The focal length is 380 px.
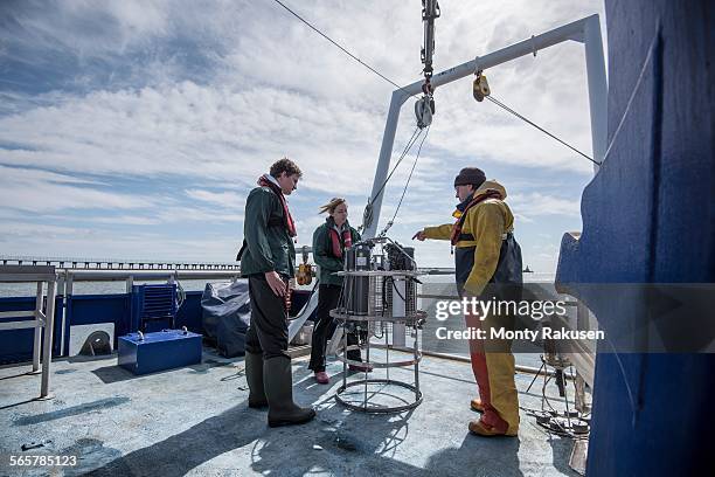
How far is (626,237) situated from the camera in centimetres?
86

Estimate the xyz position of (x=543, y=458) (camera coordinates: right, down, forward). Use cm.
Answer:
(120, 142, 246)

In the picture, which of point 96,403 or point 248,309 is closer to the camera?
point 96,403

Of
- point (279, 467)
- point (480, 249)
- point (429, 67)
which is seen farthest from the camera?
point (429, 67)

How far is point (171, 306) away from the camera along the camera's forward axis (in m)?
5.46

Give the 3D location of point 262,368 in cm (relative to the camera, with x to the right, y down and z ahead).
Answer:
(-84, 114, 336)

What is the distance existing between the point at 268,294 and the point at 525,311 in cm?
204

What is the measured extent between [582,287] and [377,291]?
2.39 meters

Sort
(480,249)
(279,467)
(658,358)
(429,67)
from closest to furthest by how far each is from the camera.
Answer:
(658,358)
(279,467)
(480,249)
(429,67)

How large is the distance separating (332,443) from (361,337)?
161 cm

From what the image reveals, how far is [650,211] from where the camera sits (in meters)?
0.79

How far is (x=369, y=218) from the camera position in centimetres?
517

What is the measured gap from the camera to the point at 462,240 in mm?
3062

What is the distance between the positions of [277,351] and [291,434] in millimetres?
600

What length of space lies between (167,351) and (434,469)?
3.26m

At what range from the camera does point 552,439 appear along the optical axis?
2.76 m

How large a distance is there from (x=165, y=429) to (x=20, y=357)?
2927mm

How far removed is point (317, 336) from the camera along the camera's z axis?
430 cm

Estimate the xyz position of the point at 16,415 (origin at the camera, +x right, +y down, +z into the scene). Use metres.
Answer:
(-2.57, 1.33, 2.88)

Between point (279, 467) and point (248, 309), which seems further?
point (248, 309)

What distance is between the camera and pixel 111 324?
204 inches

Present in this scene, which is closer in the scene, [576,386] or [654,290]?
[654,290]

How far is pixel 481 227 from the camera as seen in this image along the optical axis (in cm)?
281
